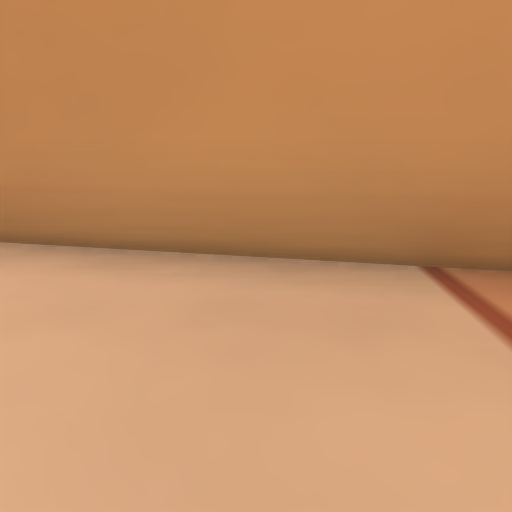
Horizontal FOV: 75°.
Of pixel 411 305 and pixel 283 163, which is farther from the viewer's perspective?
pixel 283 163

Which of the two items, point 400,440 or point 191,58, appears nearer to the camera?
point 400,440

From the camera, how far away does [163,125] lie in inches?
4.88

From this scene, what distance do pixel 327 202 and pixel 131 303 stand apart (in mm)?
75

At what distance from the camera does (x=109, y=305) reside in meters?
0.078

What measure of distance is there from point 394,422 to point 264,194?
0.306 ft

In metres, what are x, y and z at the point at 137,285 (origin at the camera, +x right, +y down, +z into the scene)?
(-0.033, 0.008, 0.093)

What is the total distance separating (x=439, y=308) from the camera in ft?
0.262

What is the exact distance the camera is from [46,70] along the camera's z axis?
0.417ft

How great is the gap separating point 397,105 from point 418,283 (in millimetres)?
59

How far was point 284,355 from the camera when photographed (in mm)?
57

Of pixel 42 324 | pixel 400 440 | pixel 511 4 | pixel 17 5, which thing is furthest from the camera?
pixel 17 5

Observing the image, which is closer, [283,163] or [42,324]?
[42,324]

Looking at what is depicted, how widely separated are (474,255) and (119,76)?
0.143m

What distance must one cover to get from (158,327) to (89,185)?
0.305 ft

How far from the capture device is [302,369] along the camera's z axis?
2.10 inches

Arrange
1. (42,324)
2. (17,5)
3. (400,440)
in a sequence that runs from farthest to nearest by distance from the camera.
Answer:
(17,5), (42,324), (400,440)

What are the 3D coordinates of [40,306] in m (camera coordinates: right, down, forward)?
(-0.050, 0.012, 0.077)

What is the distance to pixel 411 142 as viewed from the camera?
0.363 feet

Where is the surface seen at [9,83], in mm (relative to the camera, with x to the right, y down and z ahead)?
(-97, -68, 131)

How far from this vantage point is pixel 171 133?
12.4 centimetres

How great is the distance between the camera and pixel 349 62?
10.9cm

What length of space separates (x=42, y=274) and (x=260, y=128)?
8.6 cm
